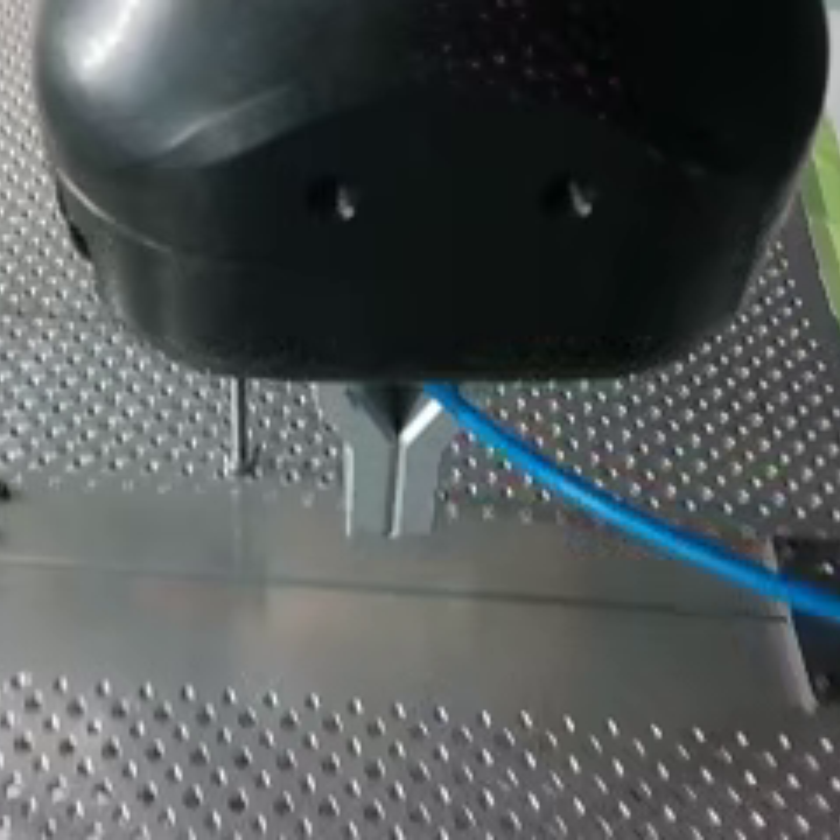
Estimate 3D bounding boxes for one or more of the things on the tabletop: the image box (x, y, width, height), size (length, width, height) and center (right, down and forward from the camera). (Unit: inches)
thin metal rod: [228, 378, 24, 98]; [1.3, 0.4, 1.5]; [-4.0, 0.2, 23.1] in

